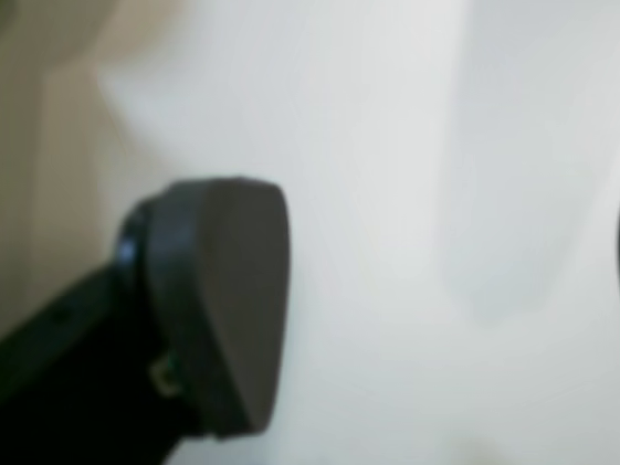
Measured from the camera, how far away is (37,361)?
7.0cm

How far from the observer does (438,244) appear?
22.8 centimetres

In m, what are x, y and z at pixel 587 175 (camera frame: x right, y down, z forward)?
(0.118, -0.025, 0.243)

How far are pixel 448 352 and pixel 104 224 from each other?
125 mm

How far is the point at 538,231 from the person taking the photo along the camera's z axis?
237mm

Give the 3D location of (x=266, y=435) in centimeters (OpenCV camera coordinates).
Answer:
(-1.4, 6.9, 21.1)

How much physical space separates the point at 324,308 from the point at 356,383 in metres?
0.030

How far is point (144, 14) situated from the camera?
0.214 m

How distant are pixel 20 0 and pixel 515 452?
8.97 inches

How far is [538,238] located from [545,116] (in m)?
0.051

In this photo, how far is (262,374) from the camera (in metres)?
0.092

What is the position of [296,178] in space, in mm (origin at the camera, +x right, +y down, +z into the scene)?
(-3, -19, 220)

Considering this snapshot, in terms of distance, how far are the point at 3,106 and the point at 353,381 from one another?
0.136 meters

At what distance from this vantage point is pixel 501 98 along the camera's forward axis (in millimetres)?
237

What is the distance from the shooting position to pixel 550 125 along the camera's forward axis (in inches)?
9.47

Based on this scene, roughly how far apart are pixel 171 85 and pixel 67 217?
0.052 m

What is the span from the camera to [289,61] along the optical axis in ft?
0.729

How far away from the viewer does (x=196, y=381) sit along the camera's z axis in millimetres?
82
